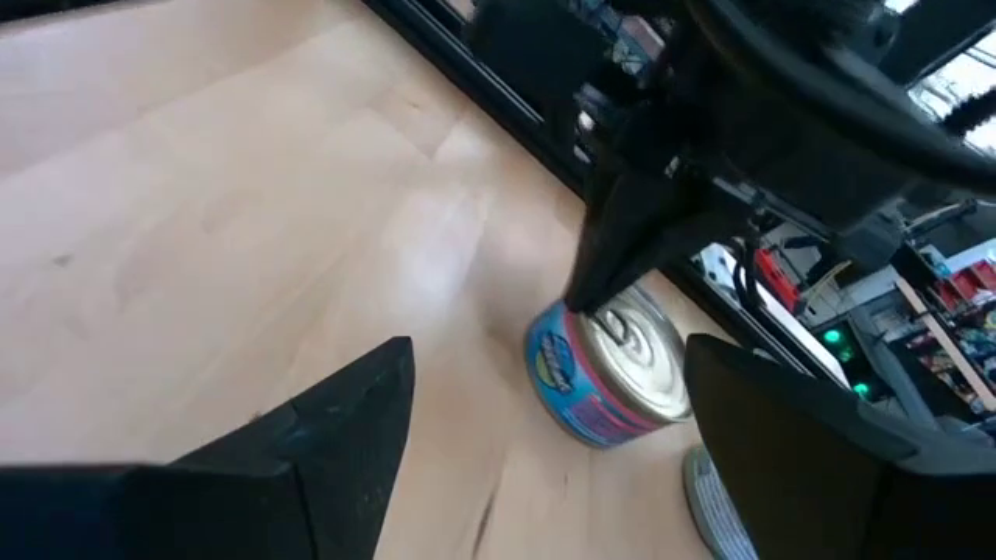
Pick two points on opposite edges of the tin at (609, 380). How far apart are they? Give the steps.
Actual size ~ 6.3 cm
Opposite edges: (596, 313), (622, 443)
Size in pixels = sqrt((622 - 596)**2 + (443 - 313)**2) = 133 px
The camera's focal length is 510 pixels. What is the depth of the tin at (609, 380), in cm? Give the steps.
Distance = focal length * actual size / size in pixels = 510 * 6.3 / 133 = 24.2 cm
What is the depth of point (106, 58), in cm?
19.3
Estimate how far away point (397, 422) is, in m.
0.094
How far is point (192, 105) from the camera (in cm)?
20.7
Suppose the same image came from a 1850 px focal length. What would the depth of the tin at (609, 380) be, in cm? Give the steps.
Distance = focal length * actual size / size in pixels = 1850 * 6.3 / 133 = 87.6 cm
